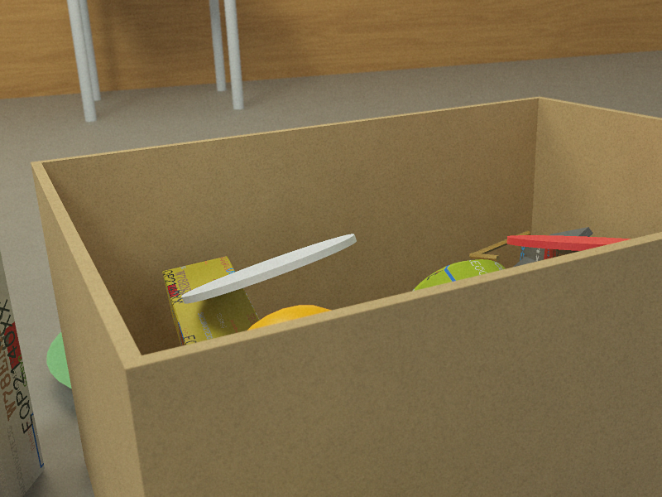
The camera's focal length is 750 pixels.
Verify: the coaster at [269, 269] has smaller depth from the camera than the hex key at [488, 257].
Yes
How far is pixel [264, 118] from me, looking through this camera? Report lengths in m.
Approx. 1.847 metres
Say the depth of pixel [357, 249]. Report lengths in m.
Approx. 0.582 metres
In this image, which is closer: pixel [581, 483] or pixel [153, 393]?
Pixel [153, 393]
is pixel [370, 375] nearer to camera compared to pixel [131, 363]
No
Range to pixel [261, 307]? Report lengths in m.
Approx. 0.560 metres
